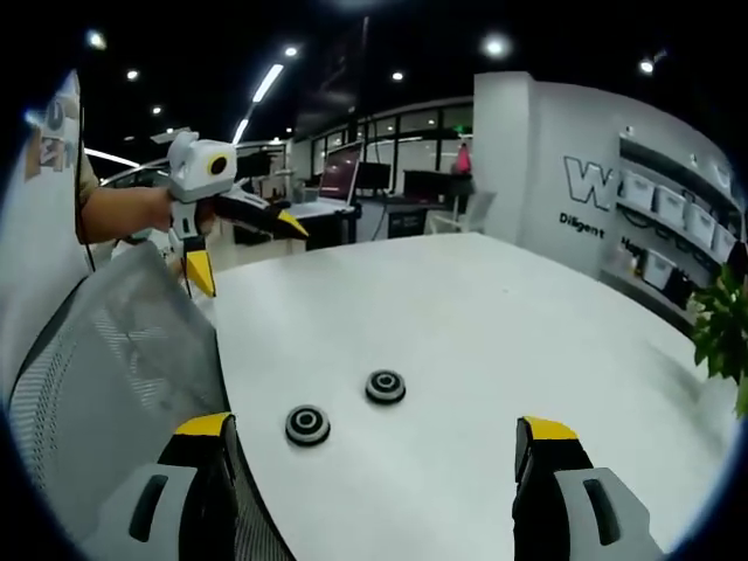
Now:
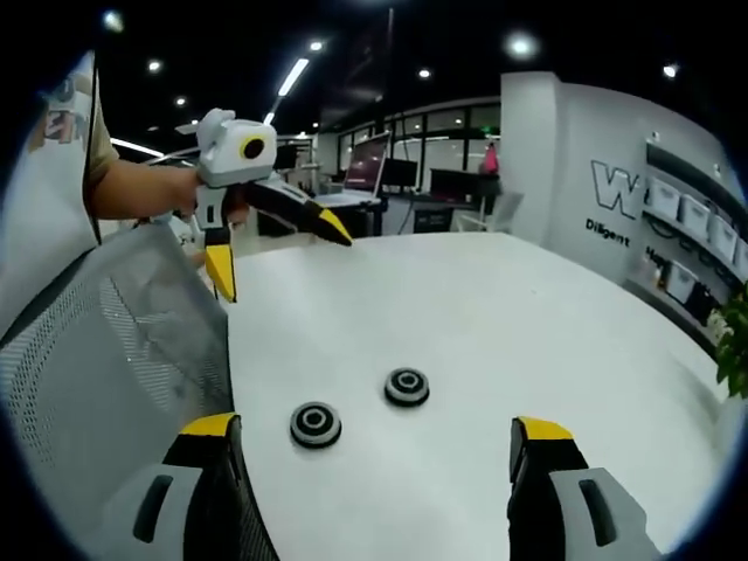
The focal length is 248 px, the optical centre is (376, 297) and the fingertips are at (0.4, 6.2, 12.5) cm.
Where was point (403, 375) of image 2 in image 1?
[381, 376]
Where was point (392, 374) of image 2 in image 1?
[371, 376]
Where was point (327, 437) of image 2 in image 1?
[318, 435]
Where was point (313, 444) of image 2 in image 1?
[306, 442]
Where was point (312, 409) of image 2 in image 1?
[304, 411]
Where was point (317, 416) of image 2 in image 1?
[308, 417]
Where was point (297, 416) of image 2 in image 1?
[291, 418]
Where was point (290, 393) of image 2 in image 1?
[280, 396]
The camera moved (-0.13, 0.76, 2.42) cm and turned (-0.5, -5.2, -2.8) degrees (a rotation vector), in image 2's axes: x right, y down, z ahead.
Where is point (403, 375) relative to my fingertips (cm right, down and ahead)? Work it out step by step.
Match in image 1: (381, 376)
Lens distortion: small
Corrected for the turn = (381, 376) rotated by (0.5, 5.2, 2.8) degrees = (400, 375)
Parallax in x = 400 - 403 = -3 px, too small to triangulate
Depth by eye ≈ 23.4 cm
Right of the camera ≈ 2.6 cm
Down from the camera ≈ 7.7 cm
Offset = (right, down, depth) - fingertips = (2.6, 7.7, 23.4) - (0.4, 6.2, 12.5) = (2.2, 1.5, 10.9) cm
If I closed now, would that point be between the fingertips? no
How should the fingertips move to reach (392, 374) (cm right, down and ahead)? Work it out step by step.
Match in image 1: (371, 376)
Lens distortion: small
Corrected for the turn = (371, 376) rotated by (0.5, 5.2, 2.8) degrees = (390, 374)
Parallax in x = 390 - 392 = -2 px, too small to triangulate
Depth by eye ≈ 23.8 cm
Right of the camera ≈ 1.5 cm
Down from the camera ≈ 7.7 cm
Offset = (right, down, depth) - fingertips = (1.5, 7.7, 23.8) - (0.4, 6.2, 12.5) = (1.1, 1.5, 11.3) cm
If I closed now, would that point be between the fingertips? no
